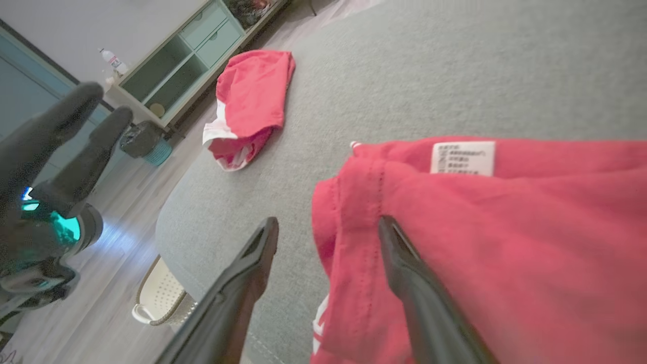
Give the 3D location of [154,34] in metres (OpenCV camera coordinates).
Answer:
(-1.227, -1.224, 1.753)

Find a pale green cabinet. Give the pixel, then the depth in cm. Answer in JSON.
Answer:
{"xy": [197, 46], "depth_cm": 175.5}

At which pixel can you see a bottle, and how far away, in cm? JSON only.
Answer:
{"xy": [111, 59], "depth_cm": 151.9}

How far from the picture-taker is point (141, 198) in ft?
5.060

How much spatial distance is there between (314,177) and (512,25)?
0.580ft

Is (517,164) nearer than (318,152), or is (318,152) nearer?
(517,164)

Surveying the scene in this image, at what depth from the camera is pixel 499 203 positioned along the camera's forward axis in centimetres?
8.6

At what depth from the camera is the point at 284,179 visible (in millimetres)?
225

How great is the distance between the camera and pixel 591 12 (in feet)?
0.451

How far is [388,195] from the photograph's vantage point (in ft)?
0.336

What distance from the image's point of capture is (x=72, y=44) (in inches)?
57.28

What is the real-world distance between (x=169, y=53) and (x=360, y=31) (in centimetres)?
206.3

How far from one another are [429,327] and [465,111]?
13.7 centimetres

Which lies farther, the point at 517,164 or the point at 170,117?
the point at 170,117

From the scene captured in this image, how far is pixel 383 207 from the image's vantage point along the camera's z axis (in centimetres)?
10.4

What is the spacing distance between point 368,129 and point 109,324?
4.170ft

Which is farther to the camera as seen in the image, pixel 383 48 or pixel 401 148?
pixel 383 48

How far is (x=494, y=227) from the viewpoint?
8.4cm

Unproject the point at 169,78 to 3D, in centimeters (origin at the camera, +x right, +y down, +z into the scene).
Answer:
(-109.1, -87.8, 173.3)
